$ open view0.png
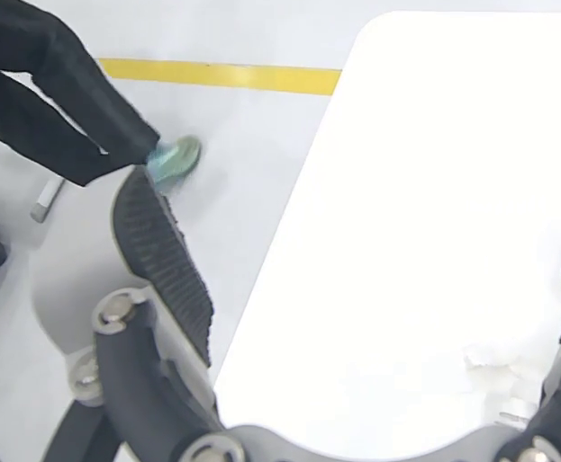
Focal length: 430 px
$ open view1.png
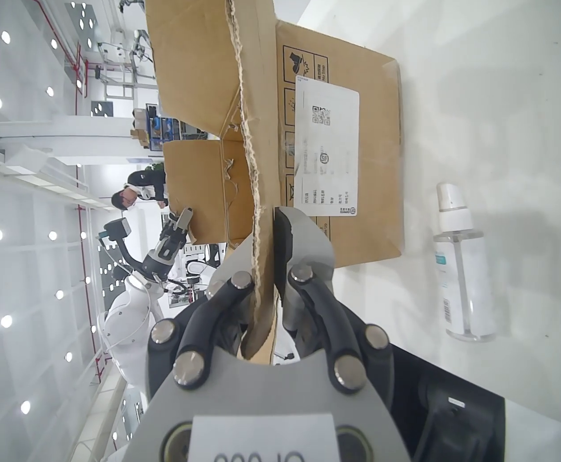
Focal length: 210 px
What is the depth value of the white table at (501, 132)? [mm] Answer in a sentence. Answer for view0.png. Seen from the camera, the white table at (501, 132) lies at a depth of 410mm.
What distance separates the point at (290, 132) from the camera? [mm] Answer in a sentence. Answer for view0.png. The picture puts the point at (290, 132) at a depth of 1351mm.
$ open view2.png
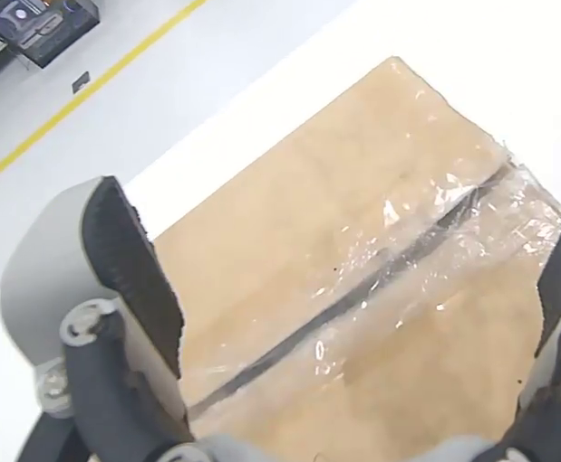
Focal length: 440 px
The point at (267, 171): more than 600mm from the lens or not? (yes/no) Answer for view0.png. Yes.
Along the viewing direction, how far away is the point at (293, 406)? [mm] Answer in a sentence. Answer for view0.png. Along the camera's viewing axis, the point at (293, 406) is 442mm out.
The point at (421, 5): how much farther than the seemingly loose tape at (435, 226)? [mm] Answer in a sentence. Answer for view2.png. Along the optical axis, the point at (421, 5) lies beyond the seemingly loose tape at (435, 226) by 297mm.
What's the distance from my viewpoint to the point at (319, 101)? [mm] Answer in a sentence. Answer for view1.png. Seen from the camera, the point at (319, 101) lies at a depth of 195mm.
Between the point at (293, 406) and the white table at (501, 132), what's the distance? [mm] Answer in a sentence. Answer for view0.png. Between the point at (293, 406) and the white table at (501, 132), the distance is 349mm.
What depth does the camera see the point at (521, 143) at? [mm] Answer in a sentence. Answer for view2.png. The picture puts the point at (521, 143) at a depth of 365mm.
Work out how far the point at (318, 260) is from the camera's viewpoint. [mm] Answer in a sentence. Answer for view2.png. From where the picture was taken, the point at (318, 260) is about 232mm away.
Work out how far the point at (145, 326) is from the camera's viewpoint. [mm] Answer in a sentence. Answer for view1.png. From where the picture was taken, the point at (145, 326) is about 409mm away.
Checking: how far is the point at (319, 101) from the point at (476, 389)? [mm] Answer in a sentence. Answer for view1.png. As the crow flies, the point at (319, 101) to the point at (476, 389) is 760mm.
